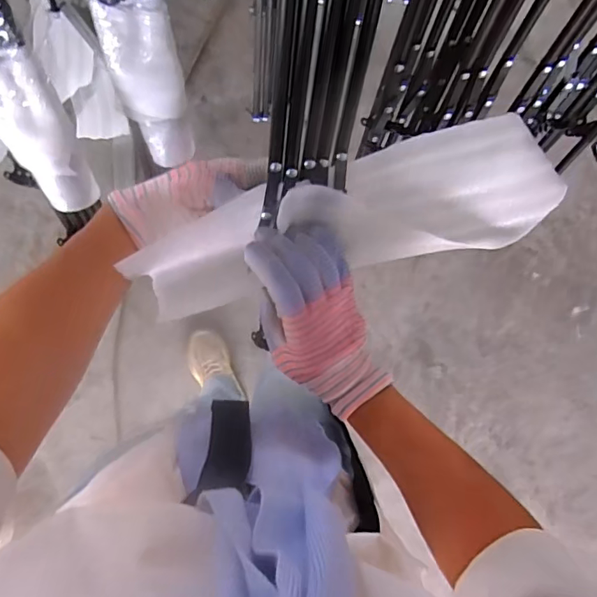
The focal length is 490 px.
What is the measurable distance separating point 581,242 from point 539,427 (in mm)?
506

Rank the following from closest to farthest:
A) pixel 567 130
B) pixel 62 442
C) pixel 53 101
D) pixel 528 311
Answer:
pixel 53 101, pixel 567 130, pixel 62 442, pixel 528 311

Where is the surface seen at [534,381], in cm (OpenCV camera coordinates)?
(62.0, 21.7, 129.2)

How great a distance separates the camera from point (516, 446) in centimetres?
128.1

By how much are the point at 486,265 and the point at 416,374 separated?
0.33 m

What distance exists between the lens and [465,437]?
1.25m

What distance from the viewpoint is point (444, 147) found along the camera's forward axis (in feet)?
1.33

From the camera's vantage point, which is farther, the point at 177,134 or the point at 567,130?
the point at 567,130

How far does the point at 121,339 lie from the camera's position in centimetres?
123.6

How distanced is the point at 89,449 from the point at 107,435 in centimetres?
5.2

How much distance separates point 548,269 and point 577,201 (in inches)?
7.76

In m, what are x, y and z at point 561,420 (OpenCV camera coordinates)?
(0.705, 0.327, 1.319)

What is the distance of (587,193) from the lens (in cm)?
132.7

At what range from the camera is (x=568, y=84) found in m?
0.48

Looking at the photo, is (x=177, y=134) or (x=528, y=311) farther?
(x=528, y=311)

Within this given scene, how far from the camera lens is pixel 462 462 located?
13.61 inches

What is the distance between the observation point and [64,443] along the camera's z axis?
46.72 inches

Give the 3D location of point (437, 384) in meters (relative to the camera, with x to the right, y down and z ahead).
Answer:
(0.355, 0.221, 1.260)

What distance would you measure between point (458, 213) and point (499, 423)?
1.00m

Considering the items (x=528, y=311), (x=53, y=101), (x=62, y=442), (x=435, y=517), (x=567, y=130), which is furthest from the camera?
(x=528, y=311)

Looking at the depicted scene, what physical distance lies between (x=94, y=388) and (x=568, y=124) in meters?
1.13

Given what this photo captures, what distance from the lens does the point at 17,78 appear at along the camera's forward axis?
1.208 feet
